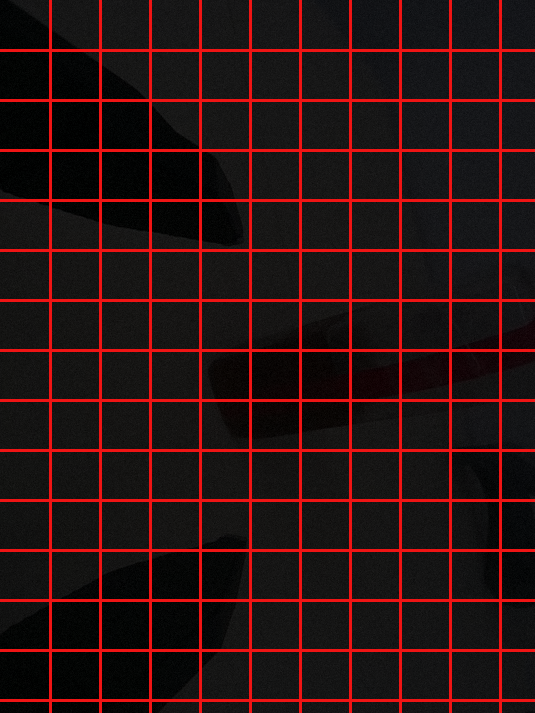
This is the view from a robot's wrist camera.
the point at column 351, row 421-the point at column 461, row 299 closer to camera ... point at column 461, row 299
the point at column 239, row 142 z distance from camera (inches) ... 11.3
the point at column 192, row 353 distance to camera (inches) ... 8.3
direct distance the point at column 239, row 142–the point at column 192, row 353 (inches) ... 6.3
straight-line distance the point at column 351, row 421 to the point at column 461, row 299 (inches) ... 2.7
